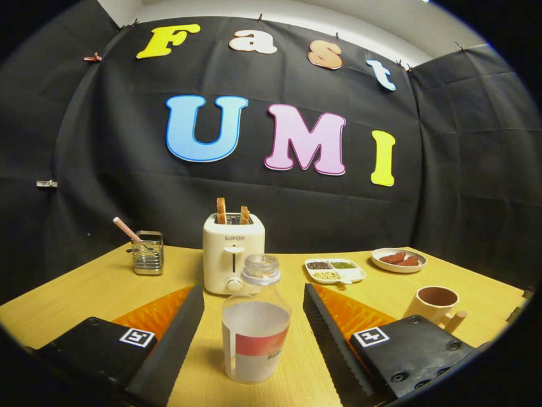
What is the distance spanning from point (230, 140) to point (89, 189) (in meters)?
0.587

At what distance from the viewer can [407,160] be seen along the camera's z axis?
922mm

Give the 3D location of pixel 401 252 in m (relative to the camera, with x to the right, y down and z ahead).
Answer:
(0.450, 0.194, 0.599)

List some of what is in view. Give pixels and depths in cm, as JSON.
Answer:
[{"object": "wooden table", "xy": [100, 288], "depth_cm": 27.1}]

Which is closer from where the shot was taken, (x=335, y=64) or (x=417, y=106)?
(x=335, y=64)

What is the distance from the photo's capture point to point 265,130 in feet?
2.369

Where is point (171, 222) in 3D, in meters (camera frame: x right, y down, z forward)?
(-0.341, 0.078, 0.660)

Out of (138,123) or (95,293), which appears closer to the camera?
(95,293)

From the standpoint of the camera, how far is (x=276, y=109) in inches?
28.56

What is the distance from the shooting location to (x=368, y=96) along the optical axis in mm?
844

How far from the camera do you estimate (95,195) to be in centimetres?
57.2

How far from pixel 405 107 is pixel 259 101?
35.20 inches

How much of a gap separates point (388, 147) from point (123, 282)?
3.808 feet

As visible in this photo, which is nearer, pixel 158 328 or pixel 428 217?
pixel 158 328

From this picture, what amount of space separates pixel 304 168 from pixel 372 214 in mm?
404

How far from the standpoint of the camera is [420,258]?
541 millimetres

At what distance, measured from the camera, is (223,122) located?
682mm

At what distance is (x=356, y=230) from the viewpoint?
849mm
